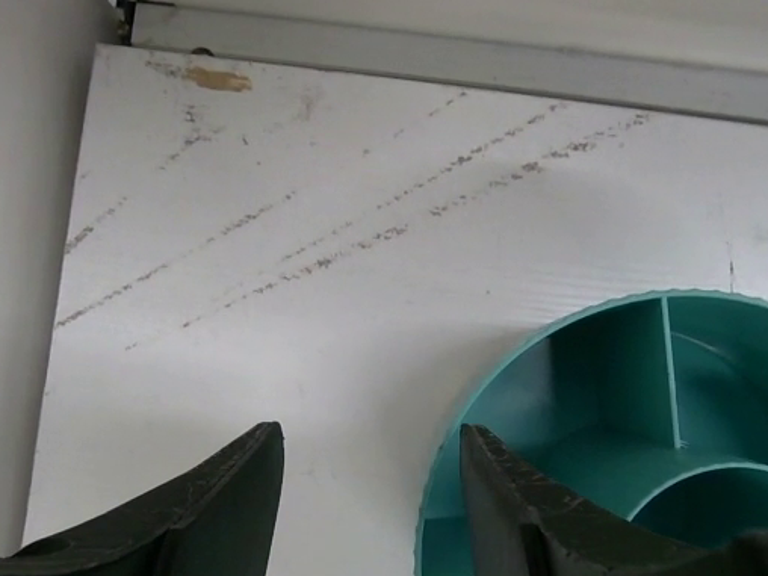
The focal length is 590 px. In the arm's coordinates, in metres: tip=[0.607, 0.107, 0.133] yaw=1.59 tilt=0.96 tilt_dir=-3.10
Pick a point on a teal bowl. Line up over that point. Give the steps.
Teal bowl: pixel (706, 414)
Going straight down, the gripper lands at: (384, 424)
Error right in the image ≈ 0.131 m
Error up in the image ≈ 0.003 m
Image right, in the arm's axes = (cos(yaw), sin(yaw)) = (cos(1.59), sin(1.59)) = (-0.019, 1.000)
Image up, in the arm's axes = (-sin(yaw), cos(yaw)) = (-1.000, -0.019)
Move = error right × image right + error up × image up = 0.131 × (-0.019, 1.000) + 0.003 × (-1.000, -0.019) = (-0.005, 0.131) m
Goal = tip + move = (0.607, 0.107) + (-0.005, 0.131) = (0.602, 0.238) m
Length of the move = √((-0.005)² + 0.131²) = 0.131 m
Lined up before the move (within 0.02 m)? 0.131 ≥ 0.02, so no
